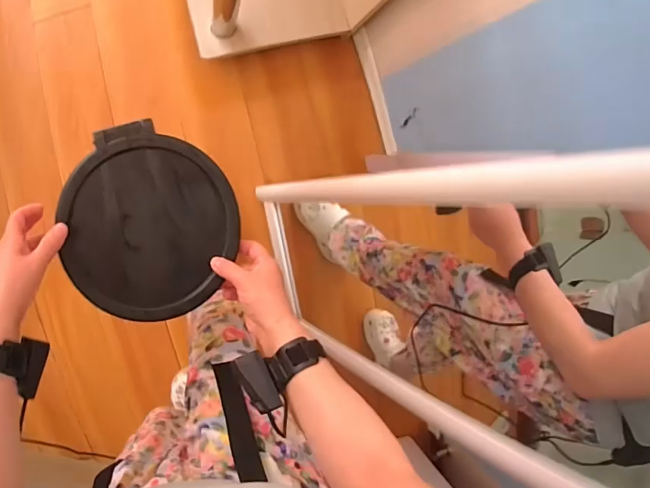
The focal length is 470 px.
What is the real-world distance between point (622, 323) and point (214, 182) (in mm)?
619

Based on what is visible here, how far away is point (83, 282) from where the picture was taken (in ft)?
1.644

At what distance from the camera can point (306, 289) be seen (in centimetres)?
122.5

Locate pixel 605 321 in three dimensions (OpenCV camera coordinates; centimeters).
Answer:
(44.7, 12.7, 63.5)

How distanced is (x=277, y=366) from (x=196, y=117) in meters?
0.754

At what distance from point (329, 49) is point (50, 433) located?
4.204ft

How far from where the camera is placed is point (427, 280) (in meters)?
0.895

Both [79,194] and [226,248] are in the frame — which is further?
[226,248]

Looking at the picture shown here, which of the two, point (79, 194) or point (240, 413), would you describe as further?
point (240, 413)

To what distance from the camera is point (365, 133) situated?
1.194 m

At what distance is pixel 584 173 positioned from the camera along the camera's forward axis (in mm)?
675

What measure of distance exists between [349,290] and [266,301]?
788 millimetres

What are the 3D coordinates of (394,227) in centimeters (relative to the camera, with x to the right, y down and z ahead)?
(19.6, -4.4, 130.2)

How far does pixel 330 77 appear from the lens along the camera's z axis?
3.781 feet

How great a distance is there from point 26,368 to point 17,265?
0.111 meters

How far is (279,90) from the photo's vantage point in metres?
1.123

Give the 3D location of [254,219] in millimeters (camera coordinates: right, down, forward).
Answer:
(-170, -58, 1121)

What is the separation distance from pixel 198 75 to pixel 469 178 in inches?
26.54

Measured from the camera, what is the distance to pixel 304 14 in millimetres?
1007

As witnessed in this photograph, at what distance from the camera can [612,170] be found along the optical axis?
628 millimetres
